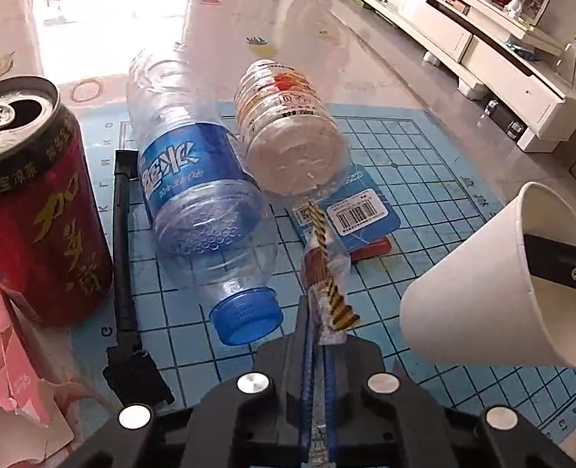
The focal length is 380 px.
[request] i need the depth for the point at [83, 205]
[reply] Roughly 14.3 centimeters
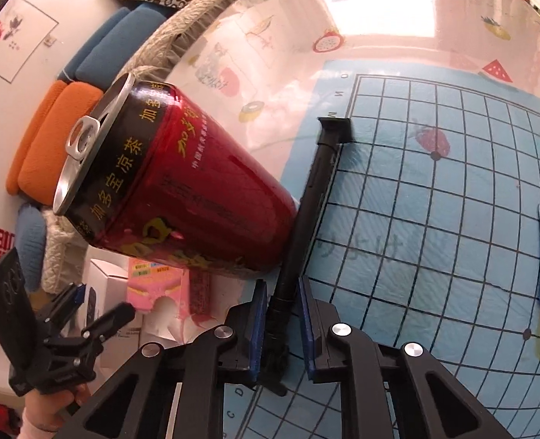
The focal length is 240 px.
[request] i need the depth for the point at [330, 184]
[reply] Roughly 14.9 centimeters
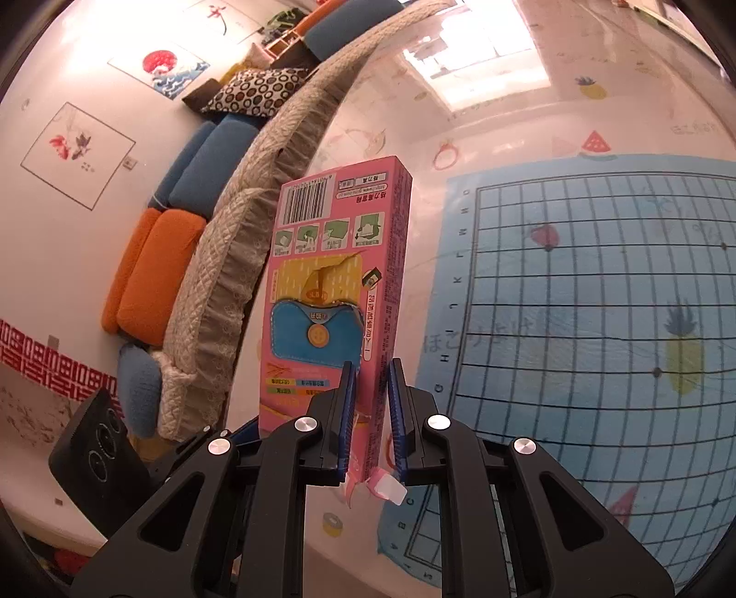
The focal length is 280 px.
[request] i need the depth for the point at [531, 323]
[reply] Roughly 17.9 centimeters
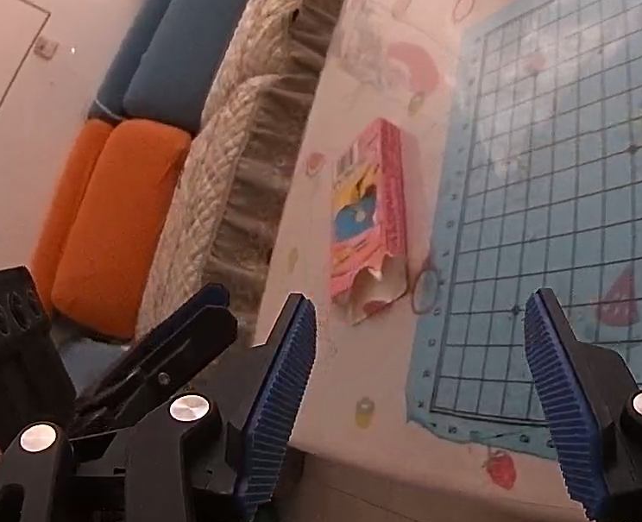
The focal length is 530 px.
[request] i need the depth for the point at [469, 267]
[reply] Roughly 36.3 centimeters
